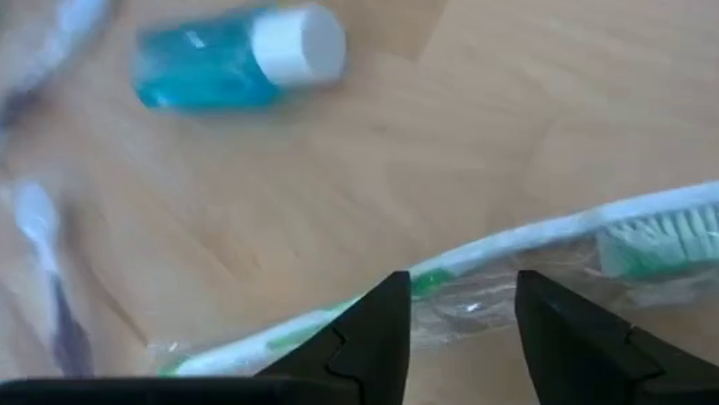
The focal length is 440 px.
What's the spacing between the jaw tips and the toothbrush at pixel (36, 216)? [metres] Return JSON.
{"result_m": 0.212}

